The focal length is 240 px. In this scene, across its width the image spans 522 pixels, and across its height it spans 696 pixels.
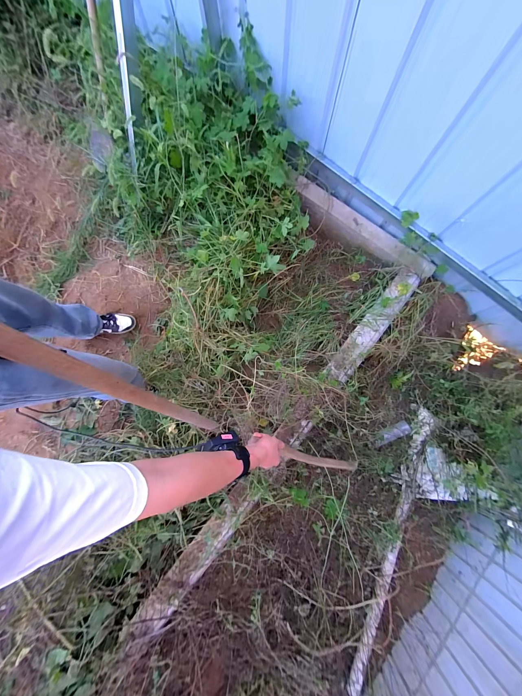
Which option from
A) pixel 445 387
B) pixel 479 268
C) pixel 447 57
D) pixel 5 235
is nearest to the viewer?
pixel 447 57

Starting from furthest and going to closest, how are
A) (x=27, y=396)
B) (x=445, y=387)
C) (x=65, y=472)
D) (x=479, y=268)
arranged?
(x=445, y=387), (x=479, y=268), (x=27, y=396), (x=65, y=472)

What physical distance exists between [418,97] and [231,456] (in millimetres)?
1282

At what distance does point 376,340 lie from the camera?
102.8 cm

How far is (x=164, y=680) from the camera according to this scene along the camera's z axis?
76.4cm

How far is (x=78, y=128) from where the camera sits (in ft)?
4.207

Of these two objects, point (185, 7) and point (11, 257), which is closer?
point (185, 7)

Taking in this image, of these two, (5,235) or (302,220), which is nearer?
(302,220)

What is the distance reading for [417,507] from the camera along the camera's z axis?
100.8cm

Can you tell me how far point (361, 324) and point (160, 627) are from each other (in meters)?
1.307

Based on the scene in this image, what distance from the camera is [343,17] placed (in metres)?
0.870

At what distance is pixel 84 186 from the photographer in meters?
1.272

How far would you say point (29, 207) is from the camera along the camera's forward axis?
4.103 feet

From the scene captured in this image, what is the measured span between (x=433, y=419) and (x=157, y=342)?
131.5 cm

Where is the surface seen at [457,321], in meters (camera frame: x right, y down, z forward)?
(0.915, -0.124, 1.126)

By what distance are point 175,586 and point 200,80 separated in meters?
1.892

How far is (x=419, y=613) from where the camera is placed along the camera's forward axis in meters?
0.928

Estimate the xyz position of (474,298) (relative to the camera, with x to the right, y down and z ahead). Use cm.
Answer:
(91.4, -21.0, 103.5)

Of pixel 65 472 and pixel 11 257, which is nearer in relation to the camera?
pixel 65 472

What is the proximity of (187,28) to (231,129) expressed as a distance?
445 millimetres

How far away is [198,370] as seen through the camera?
1.034 m

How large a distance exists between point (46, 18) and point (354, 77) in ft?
4.917

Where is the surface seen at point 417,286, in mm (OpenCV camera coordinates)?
(690, -269, 1065)
